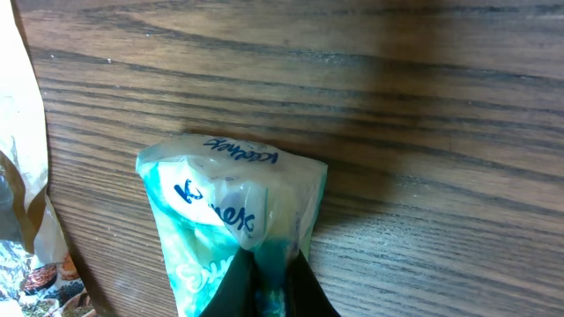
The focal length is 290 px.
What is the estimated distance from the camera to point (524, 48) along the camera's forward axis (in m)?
0.06

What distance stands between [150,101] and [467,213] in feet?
0.35

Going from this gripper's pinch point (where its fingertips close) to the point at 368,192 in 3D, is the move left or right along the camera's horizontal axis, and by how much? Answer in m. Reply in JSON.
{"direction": "right", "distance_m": 0.028}

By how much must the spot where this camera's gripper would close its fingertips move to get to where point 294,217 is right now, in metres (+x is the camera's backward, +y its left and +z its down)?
(0.016, -0.004, -0.018)

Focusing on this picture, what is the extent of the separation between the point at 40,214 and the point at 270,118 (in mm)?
130

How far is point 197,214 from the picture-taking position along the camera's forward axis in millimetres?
87

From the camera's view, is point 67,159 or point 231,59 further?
point 67,159

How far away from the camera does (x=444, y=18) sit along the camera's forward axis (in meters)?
0.06

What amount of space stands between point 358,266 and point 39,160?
140 millimetres

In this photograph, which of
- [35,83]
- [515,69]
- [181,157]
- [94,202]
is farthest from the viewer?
[94,202]

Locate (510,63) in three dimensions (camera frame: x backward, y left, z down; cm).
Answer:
(-6.4, -5.3, -2.1)

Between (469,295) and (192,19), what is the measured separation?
0.12 m

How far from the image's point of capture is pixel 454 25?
64 millimetres

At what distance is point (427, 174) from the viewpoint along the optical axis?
81 mm

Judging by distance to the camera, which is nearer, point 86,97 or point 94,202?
point 86,97

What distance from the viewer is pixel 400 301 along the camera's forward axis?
0.339 ft

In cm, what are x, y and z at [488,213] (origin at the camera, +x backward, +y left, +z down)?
(-8.0, -5.9, 1.6)

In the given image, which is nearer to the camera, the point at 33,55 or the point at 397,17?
the point at 397,17

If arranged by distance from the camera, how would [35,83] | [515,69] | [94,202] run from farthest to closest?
[94,202] → [35,83] → [515,69]

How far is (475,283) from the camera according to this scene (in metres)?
0.09

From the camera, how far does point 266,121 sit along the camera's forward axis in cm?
8.8

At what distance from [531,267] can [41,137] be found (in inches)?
7.21

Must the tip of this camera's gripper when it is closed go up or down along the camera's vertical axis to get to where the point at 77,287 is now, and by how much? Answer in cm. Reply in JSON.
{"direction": "down", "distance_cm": 3.5}

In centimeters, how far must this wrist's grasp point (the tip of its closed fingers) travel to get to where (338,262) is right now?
2.4

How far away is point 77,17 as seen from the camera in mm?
92

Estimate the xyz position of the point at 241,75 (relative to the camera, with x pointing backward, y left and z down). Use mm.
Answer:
(-84, 11, -24)
